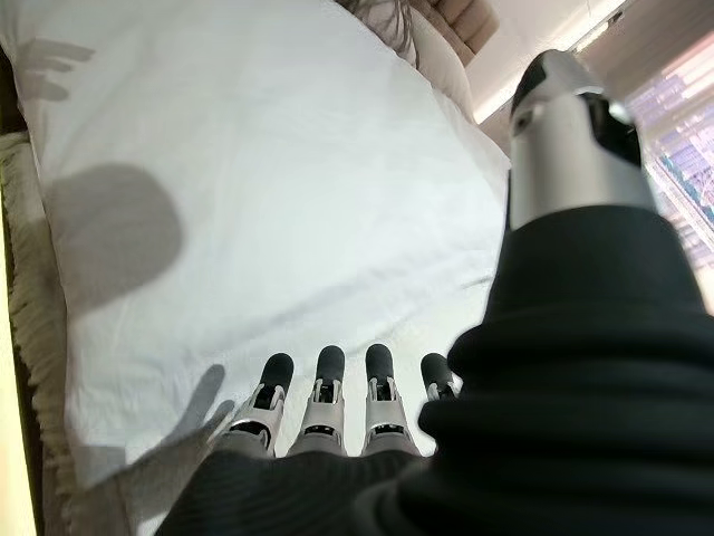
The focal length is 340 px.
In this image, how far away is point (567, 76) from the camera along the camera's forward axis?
7.0 cm

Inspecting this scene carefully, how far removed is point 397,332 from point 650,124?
197.1cm

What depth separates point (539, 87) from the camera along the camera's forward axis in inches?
2.81

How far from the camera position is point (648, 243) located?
0.051m

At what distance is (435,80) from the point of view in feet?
4.643

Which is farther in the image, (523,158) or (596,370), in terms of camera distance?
(523,158)

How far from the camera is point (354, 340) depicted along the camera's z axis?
342 mm

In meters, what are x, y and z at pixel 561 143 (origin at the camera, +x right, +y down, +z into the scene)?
(0.038, -0.023, 0.063)

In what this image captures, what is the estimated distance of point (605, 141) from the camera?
0.200ft

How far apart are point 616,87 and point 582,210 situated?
2276 mm

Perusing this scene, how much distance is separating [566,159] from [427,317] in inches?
13.69

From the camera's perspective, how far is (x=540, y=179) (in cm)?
6.3

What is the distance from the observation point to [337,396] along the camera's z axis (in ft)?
0.355

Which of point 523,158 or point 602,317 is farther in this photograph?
point 523,158

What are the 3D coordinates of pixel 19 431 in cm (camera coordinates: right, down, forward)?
(-27.9, 13.4, 28.7)
